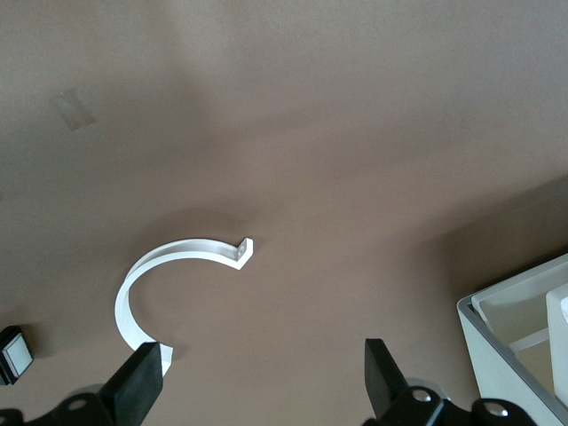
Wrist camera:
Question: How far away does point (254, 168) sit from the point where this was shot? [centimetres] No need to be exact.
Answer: 33cm.

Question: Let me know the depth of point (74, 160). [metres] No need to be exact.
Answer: 0.30m.

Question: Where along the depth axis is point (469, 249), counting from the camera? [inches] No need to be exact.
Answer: 17in.

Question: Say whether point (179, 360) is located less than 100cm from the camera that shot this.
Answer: Yes.

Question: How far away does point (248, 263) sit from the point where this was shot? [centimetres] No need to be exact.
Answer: 38cm.

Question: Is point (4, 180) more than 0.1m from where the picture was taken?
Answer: Yes.

